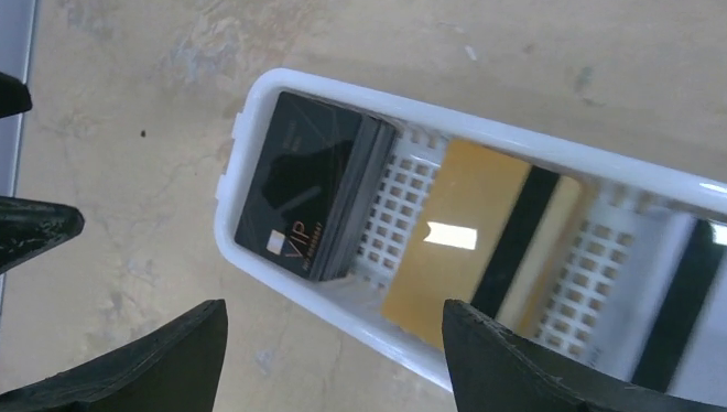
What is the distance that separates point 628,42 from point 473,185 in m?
0.089

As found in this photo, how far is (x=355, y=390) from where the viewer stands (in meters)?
0.263

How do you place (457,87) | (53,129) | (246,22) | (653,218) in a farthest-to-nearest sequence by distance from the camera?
(53,129)
(246,22)
(457,87)
(653,218)

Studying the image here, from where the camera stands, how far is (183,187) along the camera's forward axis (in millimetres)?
335

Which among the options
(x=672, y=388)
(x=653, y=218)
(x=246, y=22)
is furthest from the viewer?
(x=246, y=22)

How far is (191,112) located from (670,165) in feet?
0.931

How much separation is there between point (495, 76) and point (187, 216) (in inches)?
8.73

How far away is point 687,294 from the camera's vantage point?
163 mm

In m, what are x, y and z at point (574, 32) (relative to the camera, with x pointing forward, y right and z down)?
(0.219, 0.092, -0.076)

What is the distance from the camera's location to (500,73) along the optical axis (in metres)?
0.233

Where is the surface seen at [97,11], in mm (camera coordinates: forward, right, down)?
(393, -222, -162)

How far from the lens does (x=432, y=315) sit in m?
0.207

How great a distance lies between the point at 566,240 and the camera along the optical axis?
0.647 ft

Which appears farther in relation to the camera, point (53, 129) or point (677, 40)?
point (53, 129)

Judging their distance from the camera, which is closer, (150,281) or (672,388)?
(672,388)

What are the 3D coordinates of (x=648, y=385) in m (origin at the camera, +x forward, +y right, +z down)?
(0.167, 0.099, 0.062)

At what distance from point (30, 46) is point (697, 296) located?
1.876ft

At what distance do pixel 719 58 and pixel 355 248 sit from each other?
174 mm

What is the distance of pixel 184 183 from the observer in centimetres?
33.5

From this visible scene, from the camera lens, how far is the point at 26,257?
161 mm

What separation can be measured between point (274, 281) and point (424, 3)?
0.531 ft

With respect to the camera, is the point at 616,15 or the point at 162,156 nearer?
the point at 616,15

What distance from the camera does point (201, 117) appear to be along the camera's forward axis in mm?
329
